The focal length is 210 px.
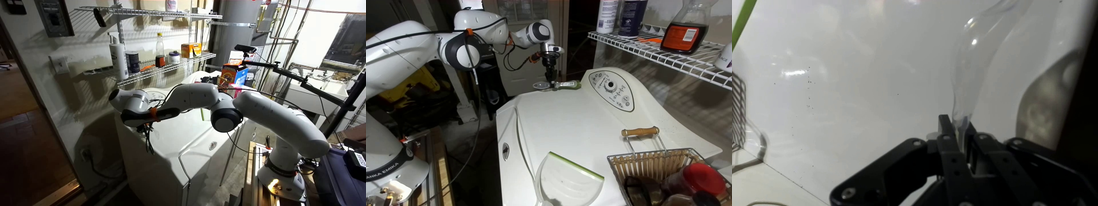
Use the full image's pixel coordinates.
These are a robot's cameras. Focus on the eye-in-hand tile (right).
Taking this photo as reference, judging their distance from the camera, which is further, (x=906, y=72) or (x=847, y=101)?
(x=847, y=101)

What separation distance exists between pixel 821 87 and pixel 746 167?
0.286 metres

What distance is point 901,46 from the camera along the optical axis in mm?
234

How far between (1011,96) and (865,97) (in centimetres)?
17.4

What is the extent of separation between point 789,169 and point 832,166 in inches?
5.01

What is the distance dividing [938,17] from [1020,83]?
99 millimetres

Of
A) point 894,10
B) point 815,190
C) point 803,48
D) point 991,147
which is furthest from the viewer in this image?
point 815,190

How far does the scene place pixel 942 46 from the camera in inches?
8.27

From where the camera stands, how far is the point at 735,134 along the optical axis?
1.621 feet

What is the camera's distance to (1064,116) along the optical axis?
6.64 inches

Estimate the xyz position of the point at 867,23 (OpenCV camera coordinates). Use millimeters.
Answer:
(-59, -97, 252)

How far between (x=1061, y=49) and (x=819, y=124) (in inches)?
12.83

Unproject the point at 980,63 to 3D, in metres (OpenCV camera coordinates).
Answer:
(0.059, -0.038, 0.193)

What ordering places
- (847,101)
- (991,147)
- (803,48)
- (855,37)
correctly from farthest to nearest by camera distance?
(803,48), (847,101), (855,37), (991,147)

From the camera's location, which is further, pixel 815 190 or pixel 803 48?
pixel 815 190

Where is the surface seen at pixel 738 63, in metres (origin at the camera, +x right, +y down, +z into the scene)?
(-0.367, -0.085, 0.433)

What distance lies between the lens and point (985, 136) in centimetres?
12.9

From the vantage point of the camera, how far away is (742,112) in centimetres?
45.7

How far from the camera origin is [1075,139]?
0.168 meters

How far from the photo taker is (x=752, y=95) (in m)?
0.423

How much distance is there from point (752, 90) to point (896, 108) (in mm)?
348

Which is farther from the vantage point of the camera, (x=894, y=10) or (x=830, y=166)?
(x=830, y=166)

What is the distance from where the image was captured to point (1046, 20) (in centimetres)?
16.4
